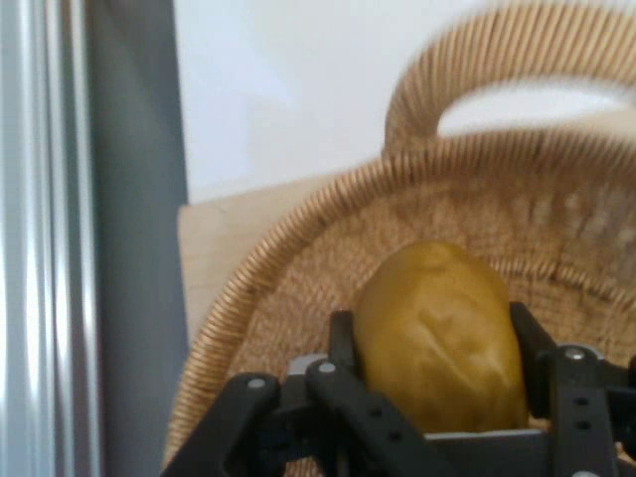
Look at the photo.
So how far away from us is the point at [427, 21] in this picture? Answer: 0.319m
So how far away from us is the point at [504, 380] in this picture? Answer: 0.145m
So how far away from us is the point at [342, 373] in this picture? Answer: 0.130m
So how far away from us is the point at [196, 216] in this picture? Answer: 0.342m
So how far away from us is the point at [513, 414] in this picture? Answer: 0.145m
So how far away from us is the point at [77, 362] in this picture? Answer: 0.466m
